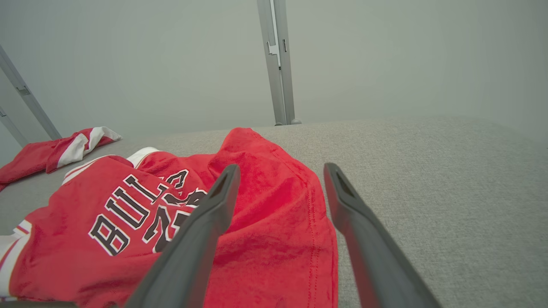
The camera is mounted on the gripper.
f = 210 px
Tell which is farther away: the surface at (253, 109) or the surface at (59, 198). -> the surface at (253, 109)
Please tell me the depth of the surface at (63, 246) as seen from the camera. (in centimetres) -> 21.3 cm
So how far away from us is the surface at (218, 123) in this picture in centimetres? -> 79.1 cm
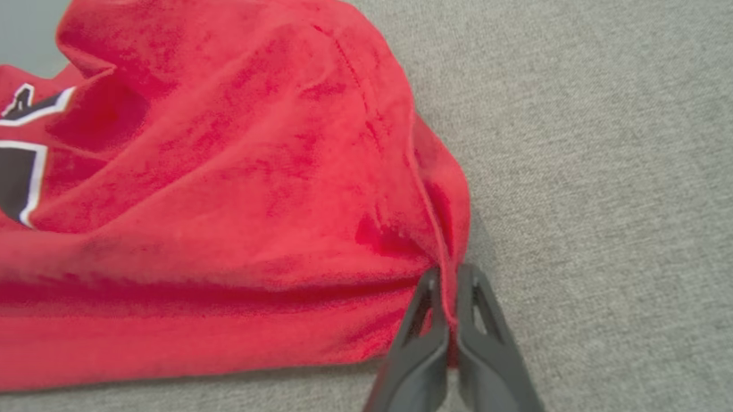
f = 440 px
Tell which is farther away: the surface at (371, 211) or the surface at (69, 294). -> the surface at (69, 294)
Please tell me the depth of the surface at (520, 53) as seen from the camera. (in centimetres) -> 17.4 cm
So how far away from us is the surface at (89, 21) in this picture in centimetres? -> 21.1 cm
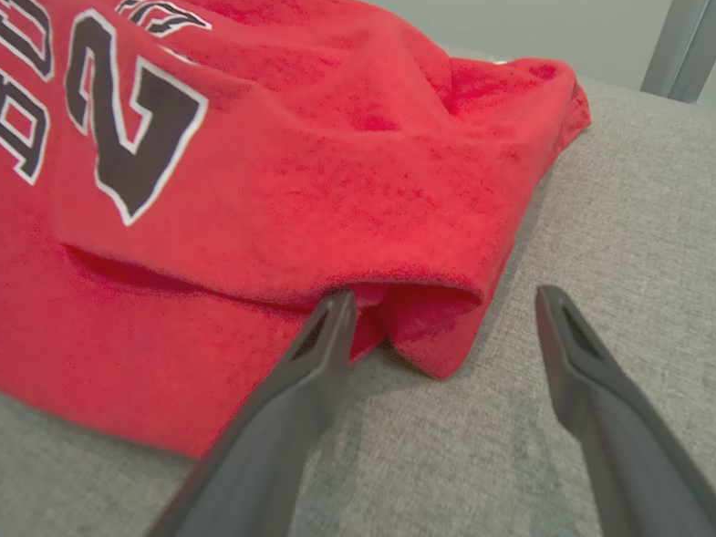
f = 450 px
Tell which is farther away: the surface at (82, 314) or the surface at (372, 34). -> the surface at (372, 34)
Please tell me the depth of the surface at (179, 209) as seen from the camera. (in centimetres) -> 13.0 cm
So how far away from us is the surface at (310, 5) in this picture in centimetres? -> 20.7 cm
